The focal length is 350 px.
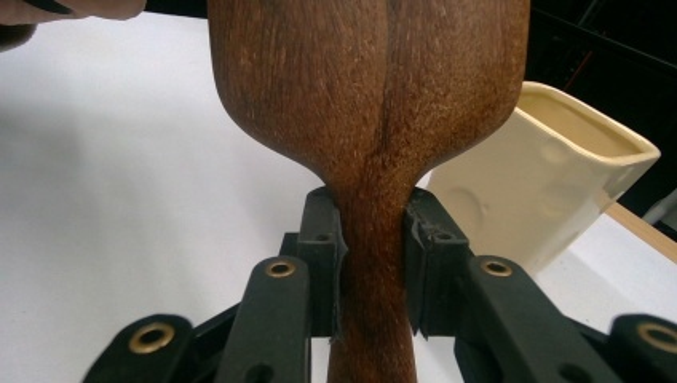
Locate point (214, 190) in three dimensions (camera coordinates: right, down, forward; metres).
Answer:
(-0.082, 0.000, 0.230)

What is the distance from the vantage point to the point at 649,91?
4.103 ft

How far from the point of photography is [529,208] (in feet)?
0.568

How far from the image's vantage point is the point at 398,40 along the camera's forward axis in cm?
7.8

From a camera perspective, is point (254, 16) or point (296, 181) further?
point (296, 181)

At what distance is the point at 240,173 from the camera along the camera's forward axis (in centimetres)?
24.9

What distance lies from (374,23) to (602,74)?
6.015 ft

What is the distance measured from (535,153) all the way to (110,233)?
22.1 centimetres

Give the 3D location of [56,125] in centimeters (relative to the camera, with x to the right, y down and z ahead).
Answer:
(-19.4, -4.6, 23.7)

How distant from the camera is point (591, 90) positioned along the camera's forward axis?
1491 millimetres

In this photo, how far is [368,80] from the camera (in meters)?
0.080

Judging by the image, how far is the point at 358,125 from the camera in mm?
82

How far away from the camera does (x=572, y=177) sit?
15.8 centimetres

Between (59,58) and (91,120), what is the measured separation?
103 mm

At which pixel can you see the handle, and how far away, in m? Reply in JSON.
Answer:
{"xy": [371, 264], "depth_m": 0.083}

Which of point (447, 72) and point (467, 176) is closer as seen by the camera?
point (447, 72)

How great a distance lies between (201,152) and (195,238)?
8.4 centimetres

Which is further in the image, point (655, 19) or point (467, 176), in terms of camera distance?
point (655, 19)
